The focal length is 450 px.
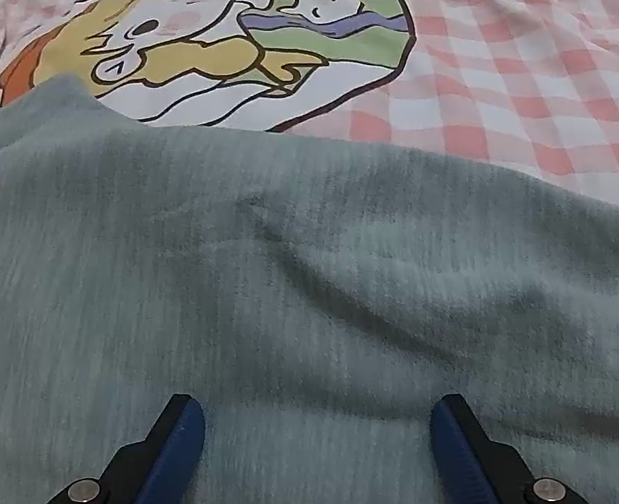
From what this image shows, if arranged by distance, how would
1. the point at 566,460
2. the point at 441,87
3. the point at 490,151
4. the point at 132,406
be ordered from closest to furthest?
1. the point at 566,460
2. the point at 132,406
3. the point at 490,151
4. the point at 441,87

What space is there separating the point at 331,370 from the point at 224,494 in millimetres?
42

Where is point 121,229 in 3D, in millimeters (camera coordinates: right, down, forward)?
(-56, -7, 124)

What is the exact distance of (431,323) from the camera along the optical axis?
0.347 feet

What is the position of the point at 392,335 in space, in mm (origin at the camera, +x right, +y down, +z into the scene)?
(21, 20, 107)

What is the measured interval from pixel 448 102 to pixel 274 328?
0.121m

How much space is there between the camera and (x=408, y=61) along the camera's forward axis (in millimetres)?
189

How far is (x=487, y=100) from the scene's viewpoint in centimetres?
17.5

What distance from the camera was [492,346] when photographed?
10.0cm

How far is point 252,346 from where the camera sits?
11.2 cm

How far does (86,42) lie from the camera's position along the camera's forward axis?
0.726ft

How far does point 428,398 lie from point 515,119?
127 millimetres

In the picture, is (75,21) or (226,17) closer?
(226,17)

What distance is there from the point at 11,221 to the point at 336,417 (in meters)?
0.124

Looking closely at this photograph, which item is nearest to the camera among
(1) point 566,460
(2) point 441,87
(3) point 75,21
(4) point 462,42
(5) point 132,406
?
(1) point 566,460

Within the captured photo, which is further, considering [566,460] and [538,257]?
[538,257]

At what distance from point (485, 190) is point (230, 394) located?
8.9 centimetres

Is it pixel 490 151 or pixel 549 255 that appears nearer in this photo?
pixel 549 255

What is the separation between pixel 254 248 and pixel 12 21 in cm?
41.0

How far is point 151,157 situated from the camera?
0.130m

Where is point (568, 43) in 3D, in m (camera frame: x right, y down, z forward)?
(0.134, -0.113, 0.187)

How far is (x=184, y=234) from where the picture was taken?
0.402 feet

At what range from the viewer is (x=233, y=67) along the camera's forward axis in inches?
7.25
